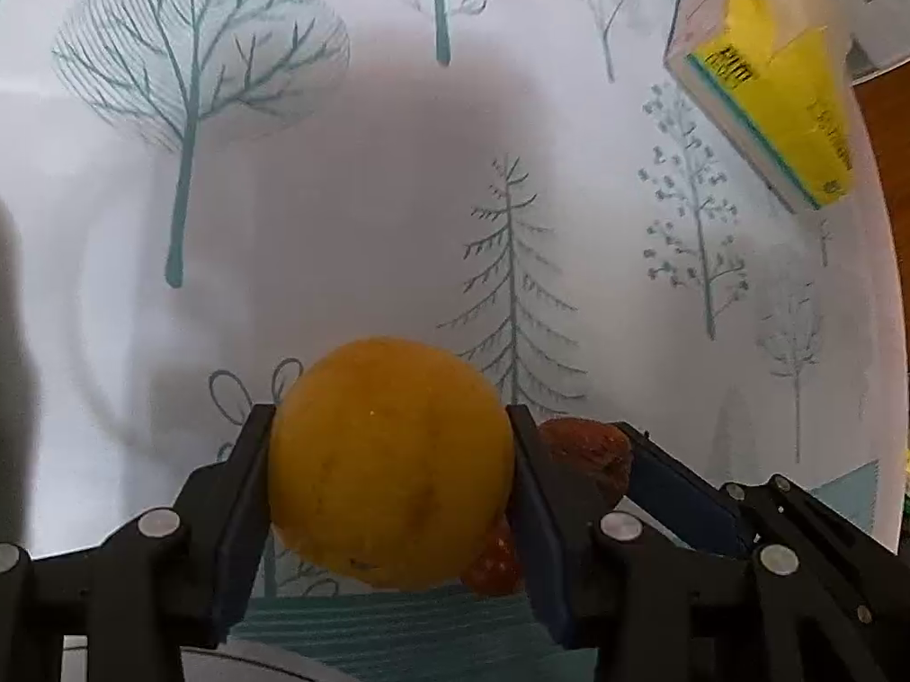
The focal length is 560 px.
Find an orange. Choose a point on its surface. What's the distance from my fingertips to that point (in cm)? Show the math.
Where the fingertips would meet: pixel (380, 425), depth: about 13.1 cm
Orange: pixel (392, 444), depth: about 9.0 cm
Forward = object depth - fingertip depth = 9.0 - 13.1 = -4.1 cm
Right of the fingertips: about 0.2 cm
Down from the fingertips: about -0.7 cm
Distance = sqrt(forward^2 + right^2 + down^2) = sqrt((-4.1)^2 + 0.2^2 + (-0.7)^2) = 4.2 cm
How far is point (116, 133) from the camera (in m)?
0.148
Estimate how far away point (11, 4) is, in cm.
14.0
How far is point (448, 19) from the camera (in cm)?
20.1
